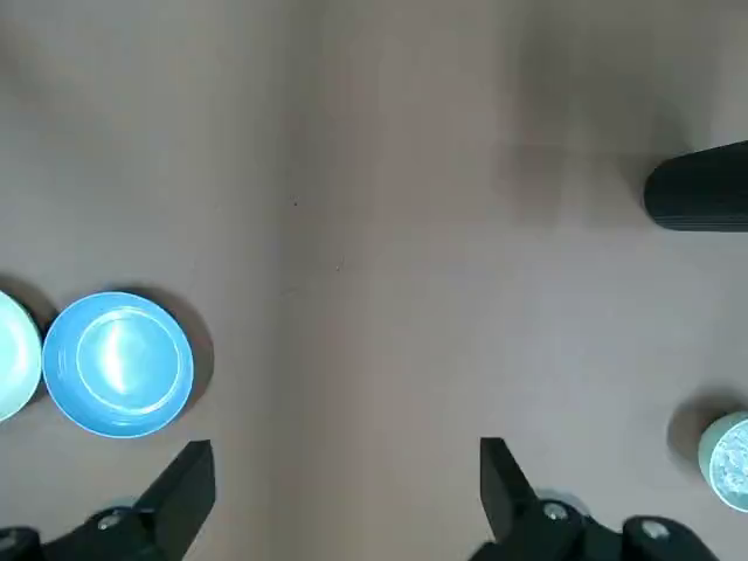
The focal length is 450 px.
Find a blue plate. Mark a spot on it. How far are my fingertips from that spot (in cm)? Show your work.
Where the fingertips would meet: pixel (350, 441), depth ≈ 15.6 cm
Blue plate: pixel (115, 353), depth ≈ 61.2 cm
Forward = object depth − fingertip depth = 61.2 − 15.6 = 45.6 cm
Right of the fingertips ≈ -34.6 cm
Down from the fingertips ≈ 4.2 cm
Total distance = √(forward² + right² + down²) = √(45.6² + (-34.6)² + 4.2²) = 57.4 cm
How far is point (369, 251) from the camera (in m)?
0.600
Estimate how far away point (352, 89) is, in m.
0.576
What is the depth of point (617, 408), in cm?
63.1
